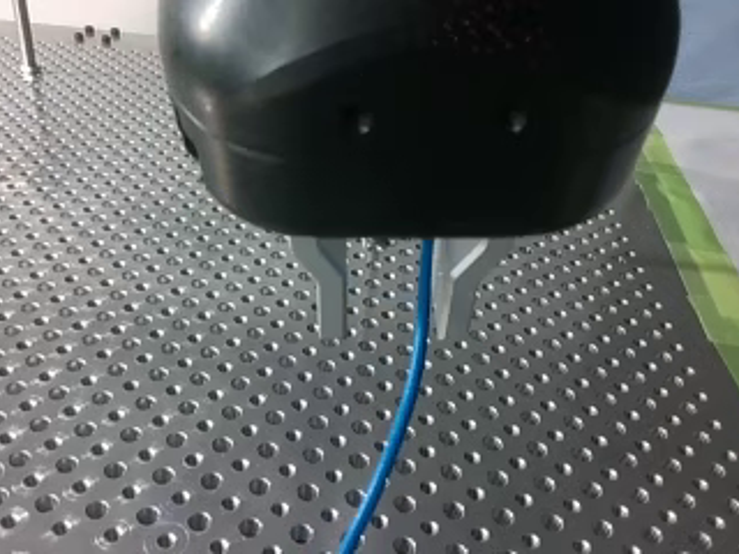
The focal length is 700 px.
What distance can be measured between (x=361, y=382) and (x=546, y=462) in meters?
0.093

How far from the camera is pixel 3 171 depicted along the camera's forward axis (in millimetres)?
491

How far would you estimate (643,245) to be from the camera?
1.615 feet

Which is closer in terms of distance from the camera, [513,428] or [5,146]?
[513,428]

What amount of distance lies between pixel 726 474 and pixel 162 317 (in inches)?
11.13

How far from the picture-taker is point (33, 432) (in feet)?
0.967

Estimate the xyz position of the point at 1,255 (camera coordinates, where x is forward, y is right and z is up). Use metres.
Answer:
(0.404, -0.215, 0.013)

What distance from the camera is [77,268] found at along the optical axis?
1.312 ft

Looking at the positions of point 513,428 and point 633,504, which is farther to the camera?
point 513,428

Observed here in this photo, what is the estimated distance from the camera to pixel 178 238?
43.9 centimetres

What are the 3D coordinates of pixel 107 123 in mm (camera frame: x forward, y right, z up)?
(579, -218, 128)

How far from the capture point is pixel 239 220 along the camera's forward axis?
466 mm

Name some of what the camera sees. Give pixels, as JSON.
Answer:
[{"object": "blue cable", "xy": [402, 416]}]

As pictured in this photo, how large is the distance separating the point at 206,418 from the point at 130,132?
13.26 inches

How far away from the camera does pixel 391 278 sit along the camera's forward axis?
42.9cm

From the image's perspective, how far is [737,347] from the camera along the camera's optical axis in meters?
0.404

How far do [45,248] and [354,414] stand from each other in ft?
0.740

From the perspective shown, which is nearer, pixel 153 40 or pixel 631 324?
pixel 631 324
